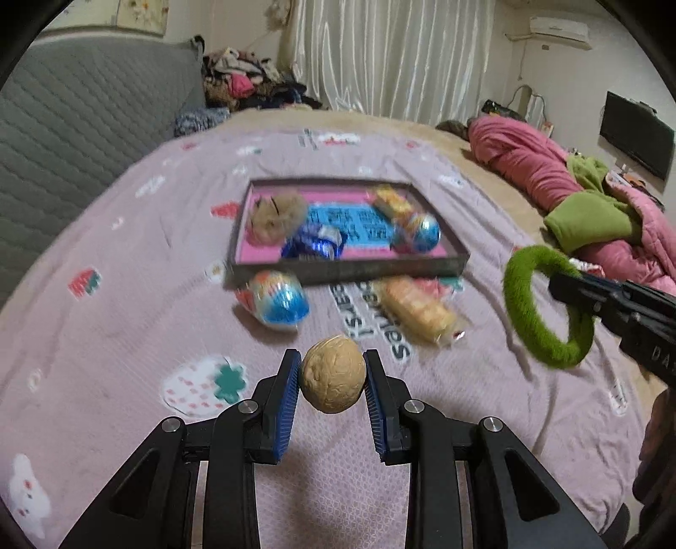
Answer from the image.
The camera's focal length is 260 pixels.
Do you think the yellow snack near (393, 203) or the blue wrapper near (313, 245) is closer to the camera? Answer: Looks like the blue wrapper.
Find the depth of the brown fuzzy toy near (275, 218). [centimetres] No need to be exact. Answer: Roughly 33 centimetres.
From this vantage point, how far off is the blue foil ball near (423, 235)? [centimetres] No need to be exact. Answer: Estimated at 32 centimetres.
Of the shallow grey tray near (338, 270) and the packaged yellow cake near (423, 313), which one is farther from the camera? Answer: The shallow grey tray is deeper.
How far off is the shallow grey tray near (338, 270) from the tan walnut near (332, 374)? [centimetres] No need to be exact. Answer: Approximately 21 centimetres.
